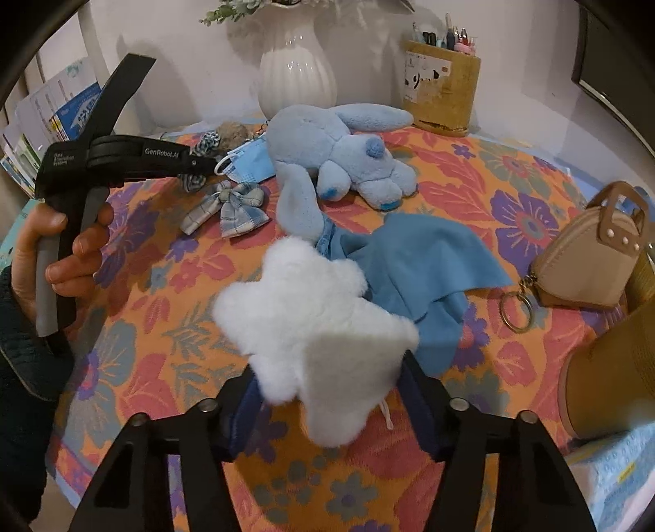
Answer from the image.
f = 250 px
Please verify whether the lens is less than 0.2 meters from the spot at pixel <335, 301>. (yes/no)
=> yes
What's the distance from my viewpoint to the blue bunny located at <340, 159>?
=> 0.171 meters
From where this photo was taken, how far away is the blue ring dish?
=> not in view
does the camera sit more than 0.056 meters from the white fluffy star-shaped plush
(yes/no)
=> yes
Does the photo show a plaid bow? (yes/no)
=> yes
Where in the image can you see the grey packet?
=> no grey packet in this image
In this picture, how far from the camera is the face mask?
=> 0.206 meters
